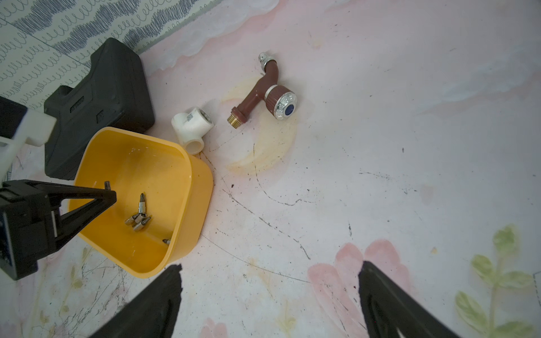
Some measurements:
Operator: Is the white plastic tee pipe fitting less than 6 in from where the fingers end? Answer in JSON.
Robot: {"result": false}
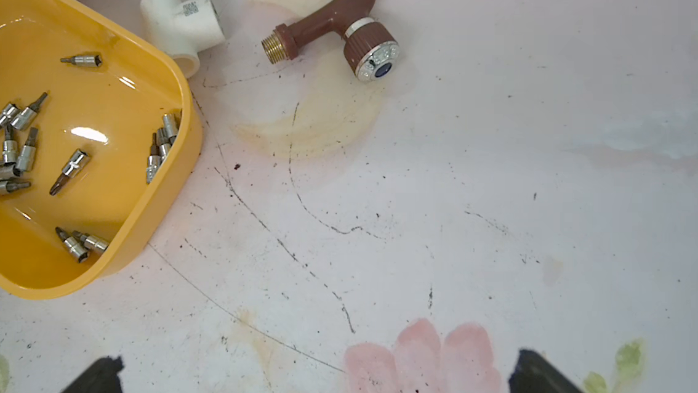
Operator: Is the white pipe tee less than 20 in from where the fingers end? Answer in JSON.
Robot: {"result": true}
